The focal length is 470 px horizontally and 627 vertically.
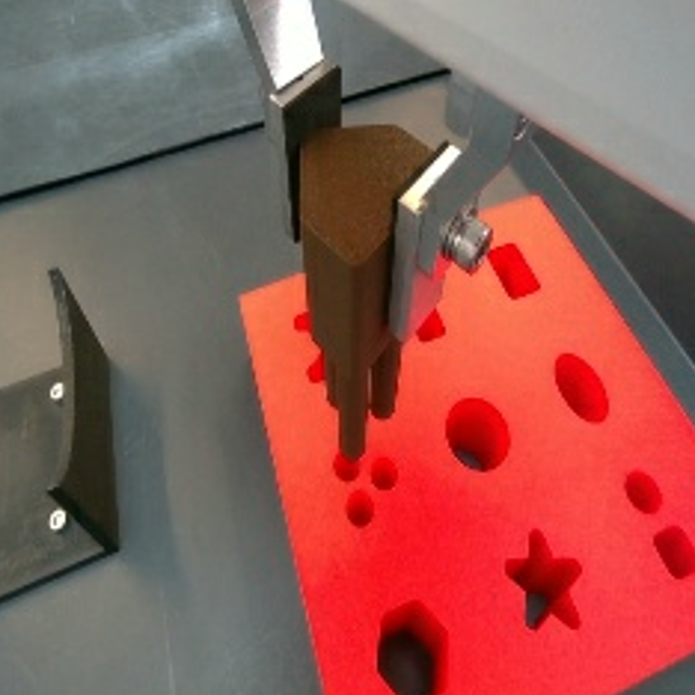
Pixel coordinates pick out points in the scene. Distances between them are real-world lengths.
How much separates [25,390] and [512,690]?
1.127ft

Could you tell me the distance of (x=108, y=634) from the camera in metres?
0.262

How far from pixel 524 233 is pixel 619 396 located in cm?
10.8

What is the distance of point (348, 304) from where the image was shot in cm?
12.8

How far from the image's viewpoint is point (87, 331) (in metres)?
0.315

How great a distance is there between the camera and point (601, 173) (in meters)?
0.400

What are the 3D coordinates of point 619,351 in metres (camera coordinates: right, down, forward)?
(0.168, 0.002, 0.289)

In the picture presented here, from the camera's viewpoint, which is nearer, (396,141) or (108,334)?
(396,141)

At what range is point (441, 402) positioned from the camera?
27.4cm

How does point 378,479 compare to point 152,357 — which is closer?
point 378,479

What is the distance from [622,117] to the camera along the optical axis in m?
0.063

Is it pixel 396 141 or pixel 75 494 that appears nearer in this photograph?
pixel 396 141

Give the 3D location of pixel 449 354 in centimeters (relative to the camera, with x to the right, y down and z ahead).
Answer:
(6.3, 0.4, 28.8)

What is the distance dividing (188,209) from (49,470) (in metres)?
0.206

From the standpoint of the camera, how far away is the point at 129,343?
1.163 ft

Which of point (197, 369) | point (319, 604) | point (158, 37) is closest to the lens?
point (319, 604)

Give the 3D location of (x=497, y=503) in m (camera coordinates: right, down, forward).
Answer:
(0.079, 0.062, 0.246)

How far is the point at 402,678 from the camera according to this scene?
0.252m

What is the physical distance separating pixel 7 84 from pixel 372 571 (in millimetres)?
462

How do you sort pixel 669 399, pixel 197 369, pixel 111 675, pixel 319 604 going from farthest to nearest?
pixel 197 369, pixel 669 399, pixel 111 675, pixel 319 604

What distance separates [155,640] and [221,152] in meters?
0.335

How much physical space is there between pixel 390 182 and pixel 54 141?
43.0cm

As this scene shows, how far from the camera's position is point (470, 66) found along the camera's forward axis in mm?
76
